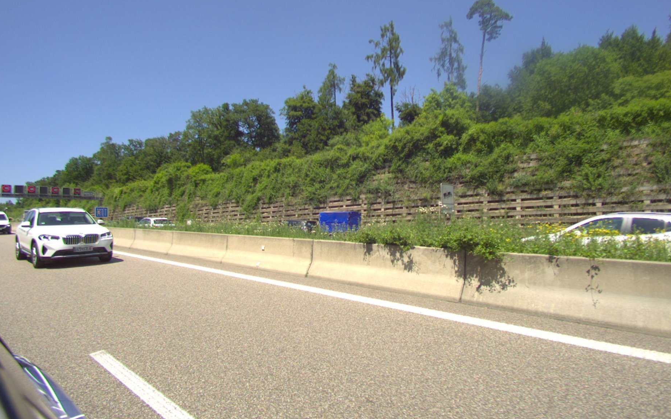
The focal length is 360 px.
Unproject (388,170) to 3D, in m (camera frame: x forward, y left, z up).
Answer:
(35.19, -5.13, 3.72)

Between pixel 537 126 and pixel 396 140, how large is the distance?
37.9 feet

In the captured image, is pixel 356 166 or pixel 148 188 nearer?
pixel 356 166

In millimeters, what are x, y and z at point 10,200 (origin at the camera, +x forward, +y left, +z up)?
(69660, 62980, 1725)

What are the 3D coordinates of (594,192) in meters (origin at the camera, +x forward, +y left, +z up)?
(23.57, -16.88, 1.10)

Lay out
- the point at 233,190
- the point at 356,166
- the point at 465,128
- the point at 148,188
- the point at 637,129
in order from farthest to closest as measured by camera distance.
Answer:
1. the point at 148,188
2. the point at 233,190
3. the point at 356,166
4. the point at 465,128
5. the point at 637,129

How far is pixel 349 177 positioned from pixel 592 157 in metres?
20.8

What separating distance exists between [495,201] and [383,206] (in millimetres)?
10055

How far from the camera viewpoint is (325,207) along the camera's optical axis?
3942 cm

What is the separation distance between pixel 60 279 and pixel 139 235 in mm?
6700

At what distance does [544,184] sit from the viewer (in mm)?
25590

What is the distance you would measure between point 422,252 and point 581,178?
23038mm

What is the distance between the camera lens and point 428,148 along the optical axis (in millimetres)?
32488

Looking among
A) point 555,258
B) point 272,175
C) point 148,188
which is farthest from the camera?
point 148,188

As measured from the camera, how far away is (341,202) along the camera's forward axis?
3813cm

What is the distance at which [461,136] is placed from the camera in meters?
31.4

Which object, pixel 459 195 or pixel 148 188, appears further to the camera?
pixel 148 188

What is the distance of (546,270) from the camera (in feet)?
16.6

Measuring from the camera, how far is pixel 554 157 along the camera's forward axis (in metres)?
25.8

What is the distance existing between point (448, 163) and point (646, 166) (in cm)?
1280

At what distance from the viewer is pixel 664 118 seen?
74.0 feet

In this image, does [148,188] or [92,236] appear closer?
[92,236]

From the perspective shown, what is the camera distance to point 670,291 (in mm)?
4238
